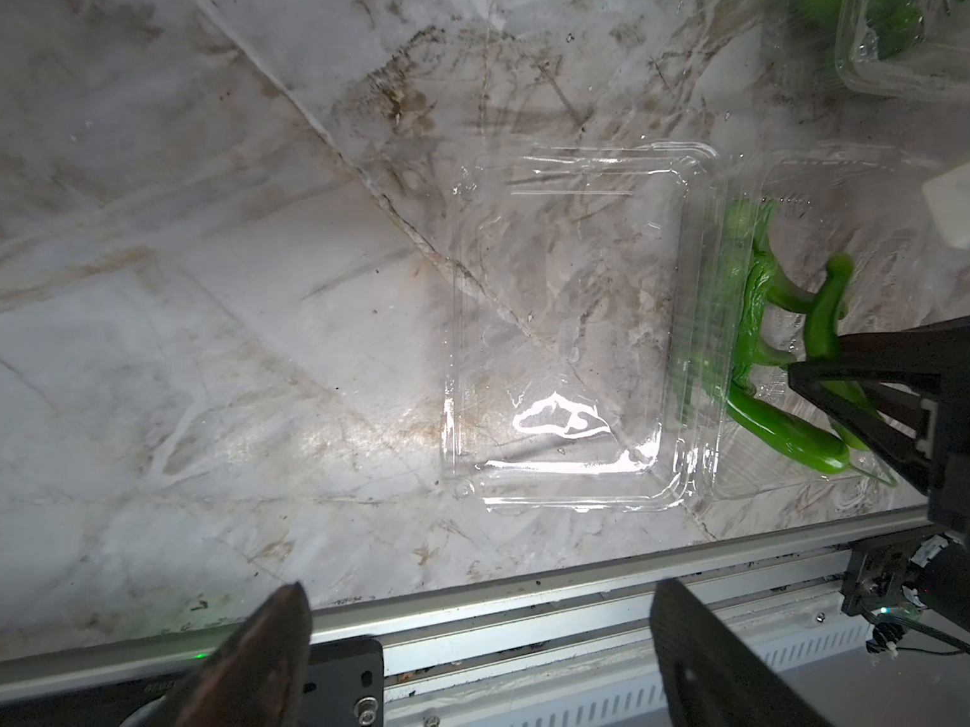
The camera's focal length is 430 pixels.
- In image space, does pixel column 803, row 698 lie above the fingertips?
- no
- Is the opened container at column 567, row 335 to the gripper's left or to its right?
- right
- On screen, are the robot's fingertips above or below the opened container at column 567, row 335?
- below
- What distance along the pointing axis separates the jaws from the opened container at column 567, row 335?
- 6.3 inches
